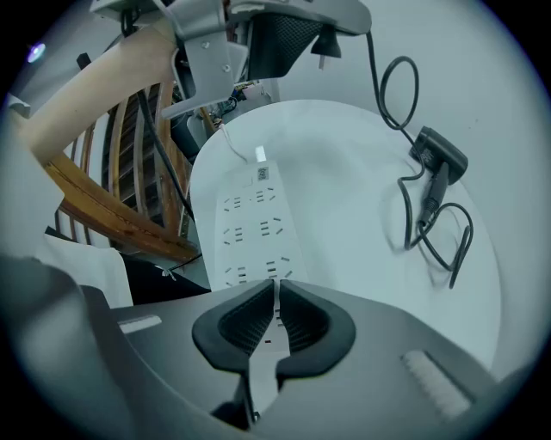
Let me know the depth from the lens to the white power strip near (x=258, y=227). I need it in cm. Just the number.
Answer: 13.4
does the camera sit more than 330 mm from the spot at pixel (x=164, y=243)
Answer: Yes.
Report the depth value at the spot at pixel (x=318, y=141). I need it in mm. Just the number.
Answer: 235
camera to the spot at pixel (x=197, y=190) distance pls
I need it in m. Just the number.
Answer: 0.214
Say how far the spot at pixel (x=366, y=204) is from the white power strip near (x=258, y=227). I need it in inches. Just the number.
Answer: 5.8
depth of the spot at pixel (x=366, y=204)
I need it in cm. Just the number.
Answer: 15.9
